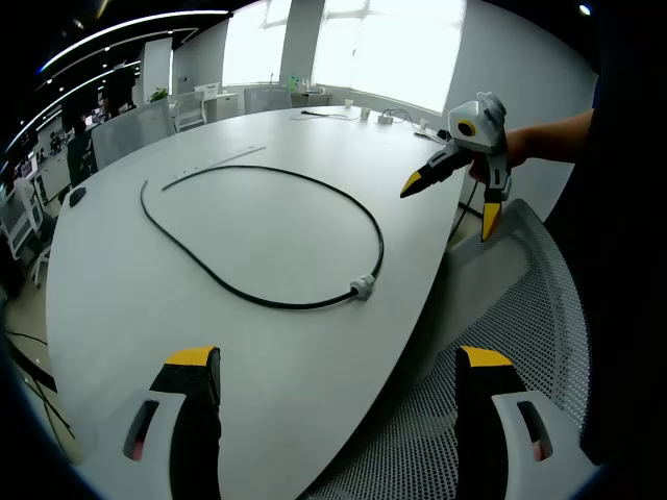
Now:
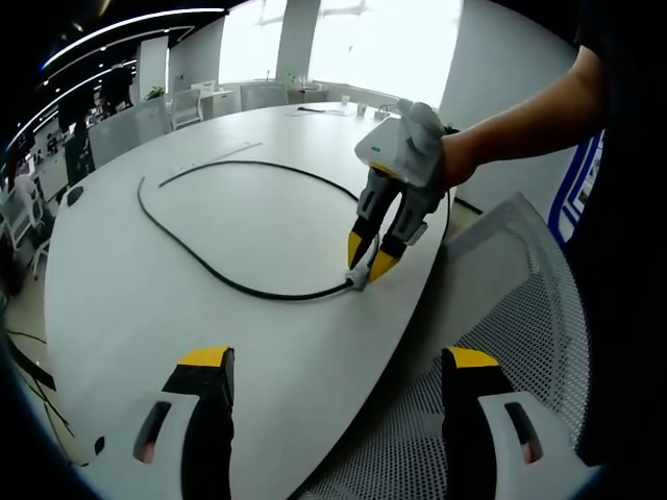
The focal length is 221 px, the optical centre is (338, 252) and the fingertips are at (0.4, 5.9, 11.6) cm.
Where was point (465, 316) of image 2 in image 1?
[468, 324]
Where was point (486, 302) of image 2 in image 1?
[487, 310]
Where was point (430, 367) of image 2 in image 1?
[432, 372]
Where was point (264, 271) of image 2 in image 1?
[266, 279]
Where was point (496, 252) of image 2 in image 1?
[500, 260]
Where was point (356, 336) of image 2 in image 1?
[360, 345]
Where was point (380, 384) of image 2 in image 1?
[384, 391]
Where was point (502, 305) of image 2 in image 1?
[505, 313]
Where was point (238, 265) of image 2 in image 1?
[240, 272]
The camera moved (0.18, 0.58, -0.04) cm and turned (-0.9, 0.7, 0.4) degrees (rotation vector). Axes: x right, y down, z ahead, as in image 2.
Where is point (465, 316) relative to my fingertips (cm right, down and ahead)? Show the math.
Match in image 1: (468, 324)
Lens distortion: too large to triangulate
Depth ≈ 22.8 cm
Right of the camera ≈ 15.5 cm
Down from the camera ≈ 7.7 cm
From the fingertips = (right, down, depth) − fingertips = (15.5, 7.7, 22.8) − (0.4, 5.9, 11.6) = (15.1, 1.8, 11.2) cm
Between the fingers? no
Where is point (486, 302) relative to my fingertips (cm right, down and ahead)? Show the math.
Match in image 1: (487, 310)
Lens distortion: too large to triangulate
Depth ≈ 21.5 cm
Right of the camera ≈ 17.6 cm
Down from the camera ≈ 5.9 cm
From the fingertips = (right, down, depth) − fingertips = (17.6, 5.9, 21.5) − (0.4, 5.9, 11.6) = (17.2, 0.0, 9.9) cm
Between the fingers? no
